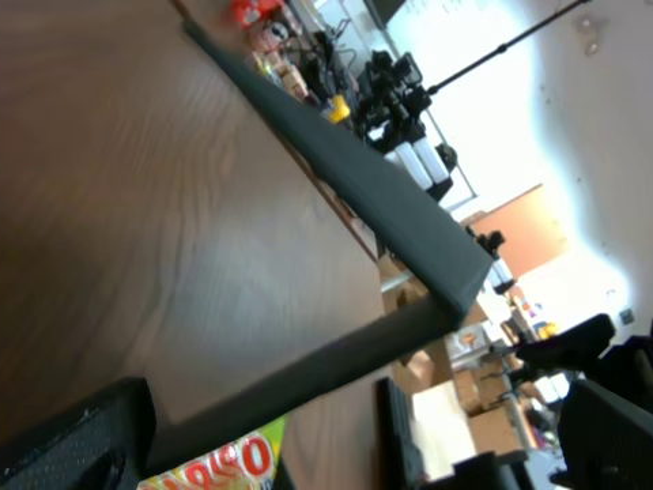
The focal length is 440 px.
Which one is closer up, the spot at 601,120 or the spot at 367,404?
the spot at 367,404
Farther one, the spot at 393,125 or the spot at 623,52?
the spot at 623,52
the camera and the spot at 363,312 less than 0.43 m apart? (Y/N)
N
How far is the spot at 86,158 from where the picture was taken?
0.392 m
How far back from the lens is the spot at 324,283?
0.711 m
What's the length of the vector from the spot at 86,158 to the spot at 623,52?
4.389 m
